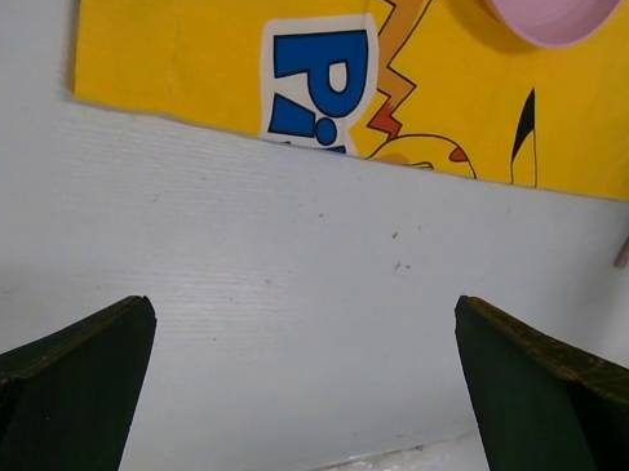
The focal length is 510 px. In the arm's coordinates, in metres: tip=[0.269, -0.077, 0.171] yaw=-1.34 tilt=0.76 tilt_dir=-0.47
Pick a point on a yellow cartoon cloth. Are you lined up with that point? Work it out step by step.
Yellow cartoon cloth: pixel (354, 44)
Where the gripper would land if lowered vertically: (160, 198)
Offset right in the image ≈ 0.126 m
Offset up in the image ≈ 0.082 m
Image right, in the arm's axes = (cos(yaw), sin(yaw)) = (cos(-1.34), sin(-1.34)) = (0.229, -0.973)
Image up, in the arm's axes = (-sin(yaw), cos(yaw)) = (0.973, 0.229)
Move = offset right × image right + offset up × image up = 0.126 × (0.229, -0.973) + 0.082 × (0.973, 0.229) = (0.109, -0.104) m
New position = tip + move = (0.269, -0.077) + (0.109, -0.104) = (0.378, -0.181) m
Length of the move = √(0.109² + (-0.104)²) = 0.151 m
Lined up (within 0.02 m)? 0.151 ≥ 0.02, so no
